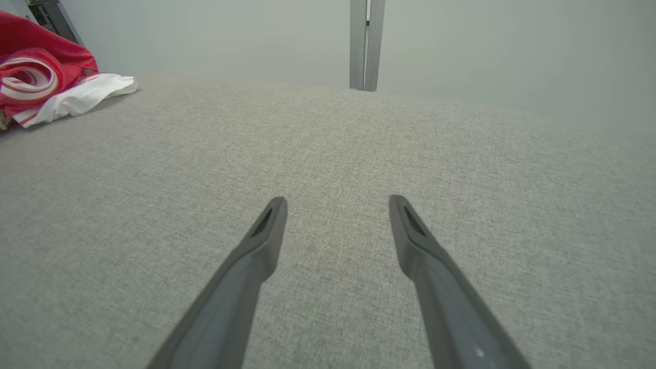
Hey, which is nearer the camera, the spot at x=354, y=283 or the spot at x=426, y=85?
the spot at x=354, y=283
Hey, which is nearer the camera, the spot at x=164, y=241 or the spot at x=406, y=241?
the spot at x=406, y=241
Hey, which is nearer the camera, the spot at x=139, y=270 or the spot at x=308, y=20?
the spot at x=139, y=270
